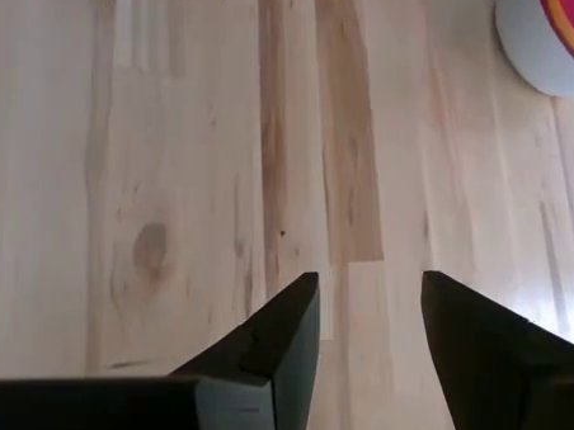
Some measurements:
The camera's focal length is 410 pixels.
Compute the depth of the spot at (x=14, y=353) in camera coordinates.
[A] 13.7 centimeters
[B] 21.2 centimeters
[B] 21.2 centimeters
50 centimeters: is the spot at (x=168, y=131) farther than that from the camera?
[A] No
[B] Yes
[A] No
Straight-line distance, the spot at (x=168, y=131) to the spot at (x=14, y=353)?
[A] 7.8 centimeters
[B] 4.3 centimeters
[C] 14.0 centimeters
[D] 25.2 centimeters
[C] 14.0 centimeters
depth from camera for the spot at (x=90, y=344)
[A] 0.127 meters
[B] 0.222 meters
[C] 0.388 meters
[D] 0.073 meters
[B] 0.222 meters
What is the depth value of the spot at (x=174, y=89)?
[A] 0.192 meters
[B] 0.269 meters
[B] 0.269 meters
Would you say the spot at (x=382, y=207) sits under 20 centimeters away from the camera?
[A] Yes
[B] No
[B] No
